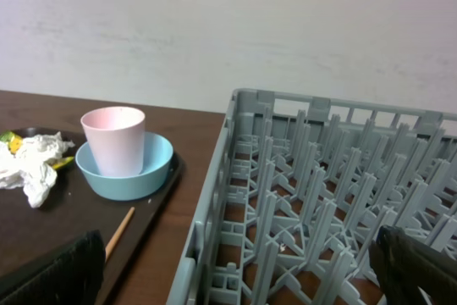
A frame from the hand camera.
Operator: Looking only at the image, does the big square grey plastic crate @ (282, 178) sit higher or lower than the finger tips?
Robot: Higher.
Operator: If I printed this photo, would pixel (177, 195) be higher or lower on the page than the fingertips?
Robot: Higher.
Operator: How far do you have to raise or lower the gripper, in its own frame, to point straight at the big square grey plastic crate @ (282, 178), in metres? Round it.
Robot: 0.13 metres down.
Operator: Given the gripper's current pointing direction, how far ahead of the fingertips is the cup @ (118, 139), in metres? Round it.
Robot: Approx. 0.22 metres.
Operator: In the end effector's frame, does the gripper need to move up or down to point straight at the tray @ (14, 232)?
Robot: Down.
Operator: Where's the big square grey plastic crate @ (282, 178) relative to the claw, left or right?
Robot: Right.
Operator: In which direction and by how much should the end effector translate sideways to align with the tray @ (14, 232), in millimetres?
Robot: 230 millimetres to the left.
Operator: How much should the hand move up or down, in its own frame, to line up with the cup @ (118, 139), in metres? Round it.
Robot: 0.05 metres down.
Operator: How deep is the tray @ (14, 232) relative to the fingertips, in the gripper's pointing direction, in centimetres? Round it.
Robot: Approx. 15 centimetres.
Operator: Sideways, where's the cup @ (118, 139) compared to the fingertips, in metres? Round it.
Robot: 0.13 metres to the left.
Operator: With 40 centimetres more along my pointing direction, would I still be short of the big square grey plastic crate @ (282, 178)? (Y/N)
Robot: N.
